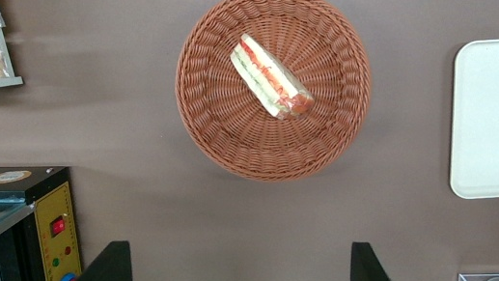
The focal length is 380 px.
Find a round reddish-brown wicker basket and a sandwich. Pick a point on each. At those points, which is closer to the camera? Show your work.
Round reddish-brown wicker basket: pixel (220, 113), depth ≈ 61.9 cm
Sandwich: pixel (272, 75), depth ≈ 51.2 cm
Comparison: 51.2 < 61.9
Closer: sandwich
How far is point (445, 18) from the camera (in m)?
0.588
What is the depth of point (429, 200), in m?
0.653
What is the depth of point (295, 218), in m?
0.667
